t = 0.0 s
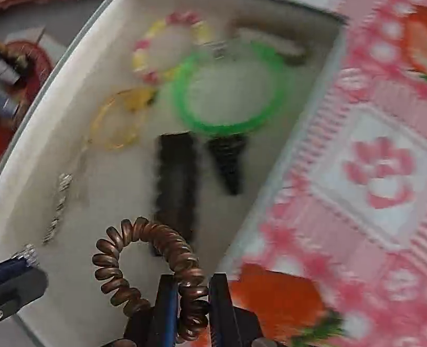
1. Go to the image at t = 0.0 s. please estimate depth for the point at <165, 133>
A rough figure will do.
Looks like 0.23 m.
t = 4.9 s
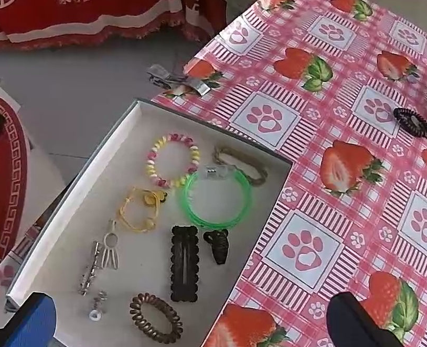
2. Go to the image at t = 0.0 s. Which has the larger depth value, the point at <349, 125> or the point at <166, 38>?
The point at <166, 38> is further away.
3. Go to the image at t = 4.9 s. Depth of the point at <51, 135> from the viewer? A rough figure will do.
About 1.08 m from the camera.
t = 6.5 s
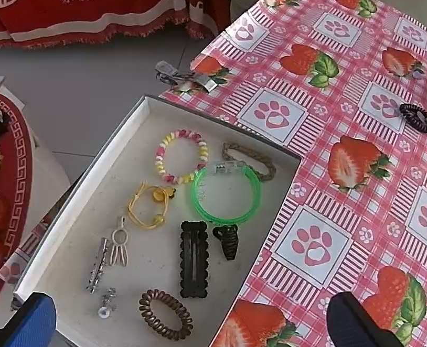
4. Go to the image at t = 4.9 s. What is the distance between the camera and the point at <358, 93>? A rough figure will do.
It's about 0.44 m away.
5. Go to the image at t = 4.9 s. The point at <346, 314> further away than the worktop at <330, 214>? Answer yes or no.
No.
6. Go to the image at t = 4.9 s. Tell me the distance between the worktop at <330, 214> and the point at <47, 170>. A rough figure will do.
About 0.70 m.
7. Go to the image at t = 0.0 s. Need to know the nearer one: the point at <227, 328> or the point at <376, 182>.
The point at <227, 328> is nearer the lens.
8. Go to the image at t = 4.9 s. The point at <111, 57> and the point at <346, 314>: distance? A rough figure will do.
Close to 1.33 m.
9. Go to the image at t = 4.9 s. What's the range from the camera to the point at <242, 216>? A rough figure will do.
Looks like 0.35 m.
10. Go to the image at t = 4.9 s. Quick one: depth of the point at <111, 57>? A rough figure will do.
I'd say 1.22 m.
